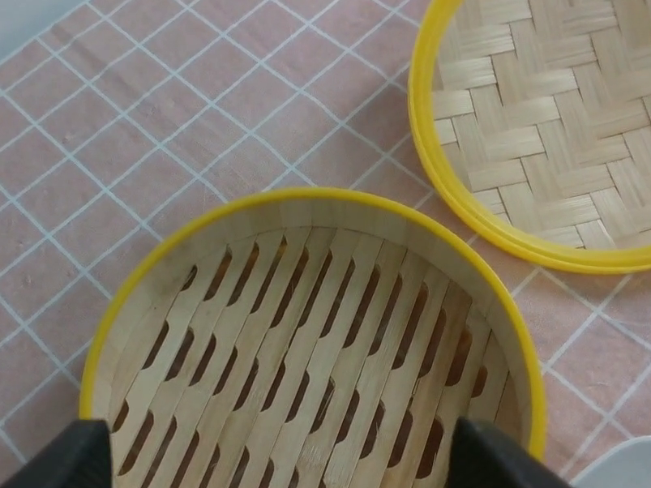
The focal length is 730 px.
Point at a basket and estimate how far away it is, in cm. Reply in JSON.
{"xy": [313, 330], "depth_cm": 39.9}
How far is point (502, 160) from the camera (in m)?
0.448
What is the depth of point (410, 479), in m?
0.359
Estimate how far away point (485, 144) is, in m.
0.449
